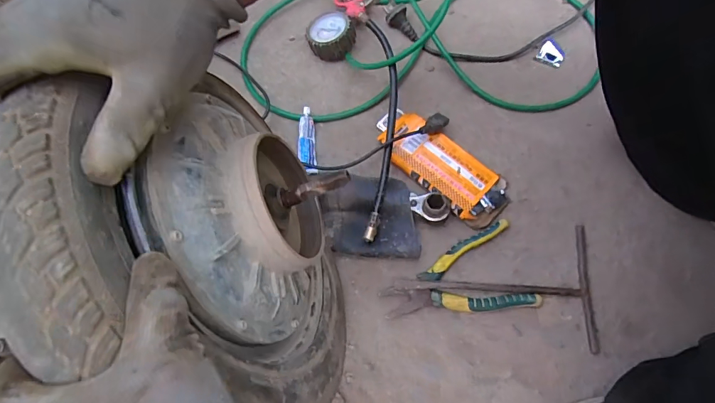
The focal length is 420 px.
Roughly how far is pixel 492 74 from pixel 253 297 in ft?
1.696

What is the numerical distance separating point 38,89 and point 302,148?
364mm

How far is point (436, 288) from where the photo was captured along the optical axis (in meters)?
0.510

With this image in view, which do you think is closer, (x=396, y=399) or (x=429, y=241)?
(x=396, y=399)

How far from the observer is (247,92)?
0.644 m

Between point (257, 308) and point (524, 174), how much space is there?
1.384 feet

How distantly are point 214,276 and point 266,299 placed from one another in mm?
51

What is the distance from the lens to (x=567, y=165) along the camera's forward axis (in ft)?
1.940

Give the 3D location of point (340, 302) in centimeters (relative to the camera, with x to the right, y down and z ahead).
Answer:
(-1.8, 10.9, 45.8)

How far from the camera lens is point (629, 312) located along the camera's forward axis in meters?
0.515

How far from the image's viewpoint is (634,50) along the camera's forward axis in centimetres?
47.0

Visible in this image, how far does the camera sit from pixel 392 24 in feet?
2.182

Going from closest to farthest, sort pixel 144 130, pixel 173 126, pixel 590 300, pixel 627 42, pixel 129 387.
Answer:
pixel 129 387
pixel 144 130
pixel 173 126
pixel 627 42
pixel 590 300

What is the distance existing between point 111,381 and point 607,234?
0.574 m

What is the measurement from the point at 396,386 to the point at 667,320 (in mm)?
343

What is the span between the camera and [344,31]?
616mm

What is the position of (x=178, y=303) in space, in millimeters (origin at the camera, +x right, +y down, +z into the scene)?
(-92, 52, 221)

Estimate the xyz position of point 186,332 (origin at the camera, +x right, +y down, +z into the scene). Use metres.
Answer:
(-0.084, 0.065, 0.211)

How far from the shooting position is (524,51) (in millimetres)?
656

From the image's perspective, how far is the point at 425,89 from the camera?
0.633m

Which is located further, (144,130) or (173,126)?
(173,126)

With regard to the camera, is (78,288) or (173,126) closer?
(78,288)

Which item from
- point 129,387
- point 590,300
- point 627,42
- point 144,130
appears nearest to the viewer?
point 129,387
